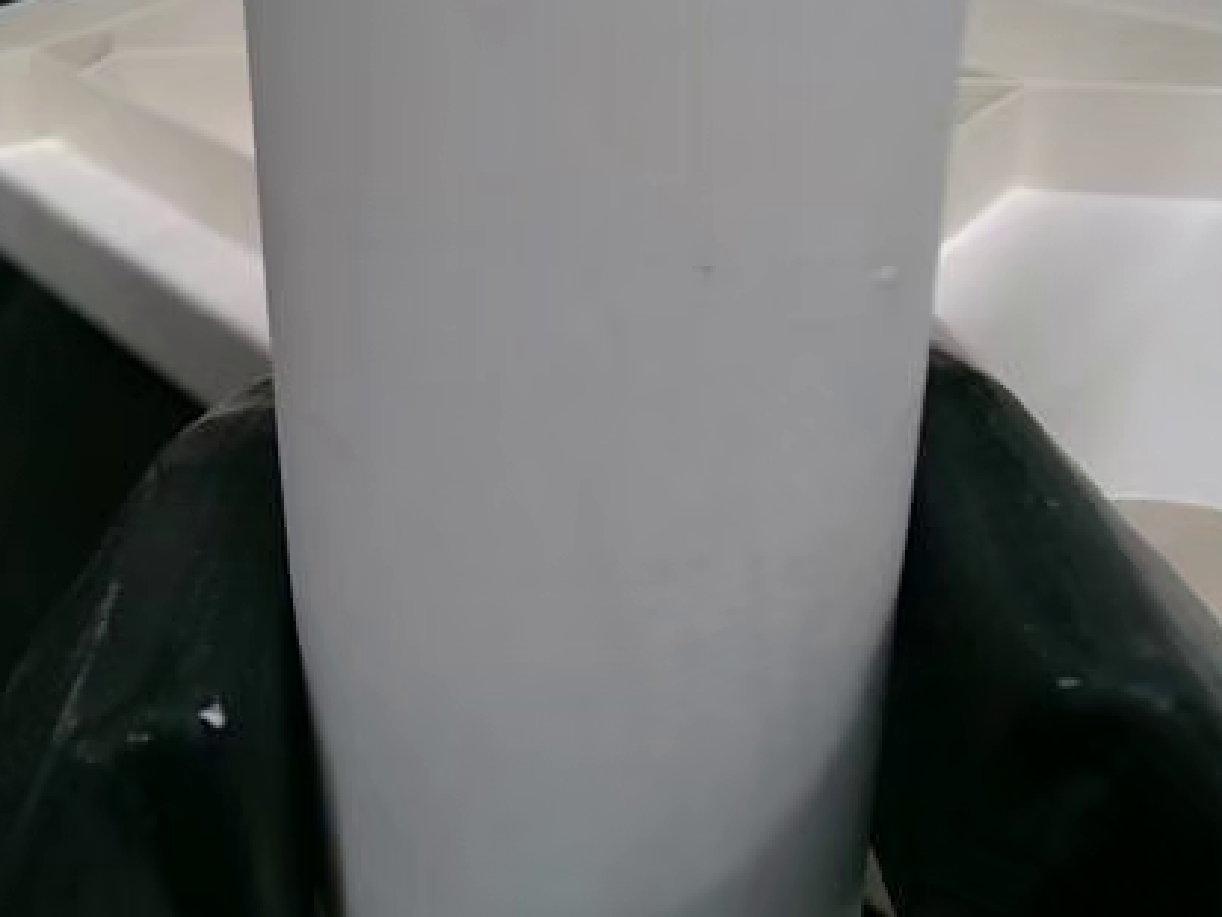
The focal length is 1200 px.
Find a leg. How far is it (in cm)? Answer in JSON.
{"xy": [605, 347], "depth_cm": 5.6}
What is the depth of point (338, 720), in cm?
6.5
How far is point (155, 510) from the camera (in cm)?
6.9
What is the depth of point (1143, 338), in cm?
25.5
